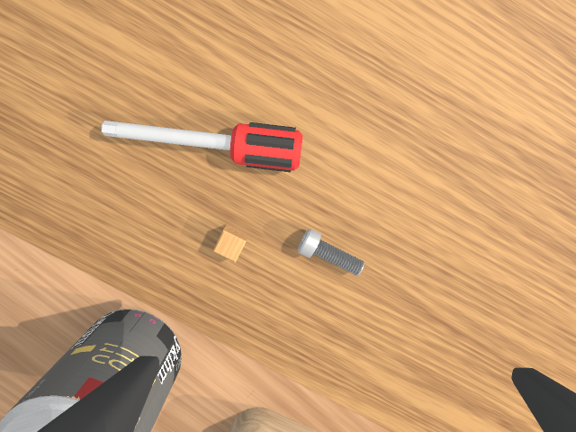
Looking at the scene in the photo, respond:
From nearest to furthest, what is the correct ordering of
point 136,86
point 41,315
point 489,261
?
point 136,86, point 489,261, point 41,315

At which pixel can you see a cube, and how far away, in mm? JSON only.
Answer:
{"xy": [230, 243], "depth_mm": 292}

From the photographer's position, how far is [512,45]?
0.901 feet

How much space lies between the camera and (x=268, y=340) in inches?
12.89

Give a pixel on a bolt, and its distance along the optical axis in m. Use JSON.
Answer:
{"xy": [328, 252], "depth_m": 0.295}

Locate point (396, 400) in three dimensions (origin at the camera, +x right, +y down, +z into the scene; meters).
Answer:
(0.084, 0.143, 0.336)

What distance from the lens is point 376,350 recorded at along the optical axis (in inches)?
12.86

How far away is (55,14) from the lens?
278mm

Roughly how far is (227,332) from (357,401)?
0.12 metres

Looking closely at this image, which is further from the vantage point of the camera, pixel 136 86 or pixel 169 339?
pixel 169 339

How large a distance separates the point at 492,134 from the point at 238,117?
16.9 centimetres

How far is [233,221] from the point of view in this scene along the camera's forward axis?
306 millimetres

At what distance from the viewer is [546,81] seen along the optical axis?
0.915ft

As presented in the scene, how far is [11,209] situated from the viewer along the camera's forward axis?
0.31 metres

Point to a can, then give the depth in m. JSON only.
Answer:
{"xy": [99, 364], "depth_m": 0.253}

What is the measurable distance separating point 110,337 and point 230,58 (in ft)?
0.65

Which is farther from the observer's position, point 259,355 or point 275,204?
point 259,355

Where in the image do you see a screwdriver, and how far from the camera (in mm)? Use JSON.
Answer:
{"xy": [242, 143], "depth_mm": 267}

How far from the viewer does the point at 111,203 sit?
0.31 m

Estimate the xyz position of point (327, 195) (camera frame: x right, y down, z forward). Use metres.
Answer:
(0.027, -0.014, 0.300)

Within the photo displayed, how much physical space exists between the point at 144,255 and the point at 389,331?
0.618 feet
